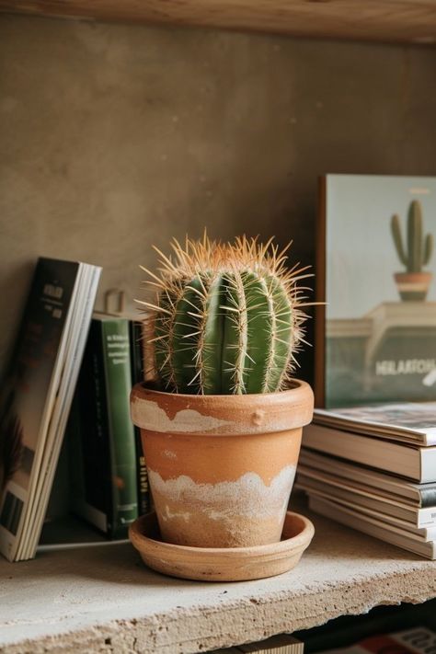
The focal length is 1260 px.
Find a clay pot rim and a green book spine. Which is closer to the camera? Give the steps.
Clay pot rim: pixel (221, 410), depth ≈ 94.7 cm
Green book spine: pixel (120, 425), depth ≈ 107.9 cm
Comparison: 94.7 < 107.9
Closer to the camera: clay pot rim
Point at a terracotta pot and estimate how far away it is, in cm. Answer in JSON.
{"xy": [221, 462], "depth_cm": 96.1}
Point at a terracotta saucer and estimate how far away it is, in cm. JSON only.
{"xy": [221, 556], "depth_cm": 95.8}
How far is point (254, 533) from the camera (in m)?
0.980
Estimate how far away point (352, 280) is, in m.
1.165
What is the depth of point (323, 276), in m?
1.157
